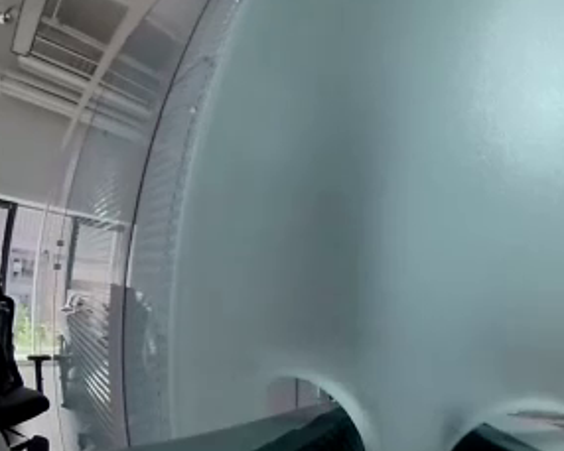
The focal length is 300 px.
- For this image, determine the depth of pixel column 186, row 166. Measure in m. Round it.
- 0.44 m
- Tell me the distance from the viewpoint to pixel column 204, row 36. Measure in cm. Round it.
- 57 cm
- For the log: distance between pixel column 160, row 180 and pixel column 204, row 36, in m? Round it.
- 0.30 m
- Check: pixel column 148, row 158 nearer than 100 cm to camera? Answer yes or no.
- Yes
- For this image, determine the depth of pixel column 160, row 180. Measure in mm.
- 501 mm
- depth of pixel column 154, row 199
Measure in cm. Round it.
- 50 cm
